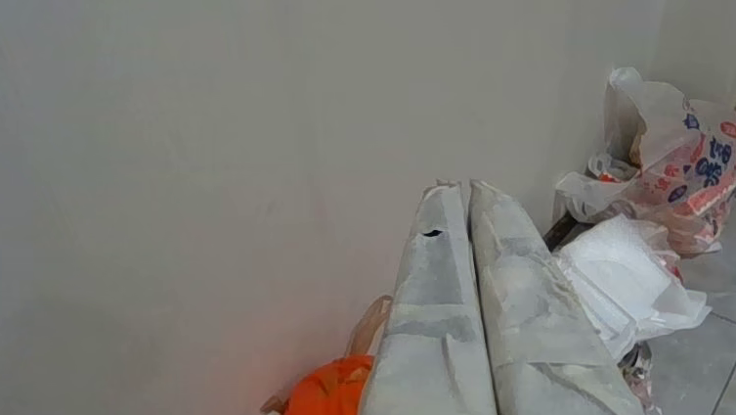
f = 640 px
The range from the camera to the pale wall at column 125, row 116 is 41.5 cm.
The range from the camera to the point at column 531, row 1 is 77.5 cm.
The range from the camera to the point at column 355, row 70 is 57.0 cm.
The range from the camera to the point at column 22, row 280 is 40.1 cm.
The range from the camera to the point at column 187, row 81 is 44.1 cm.
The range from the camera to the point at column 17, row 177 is 37.6 cm.
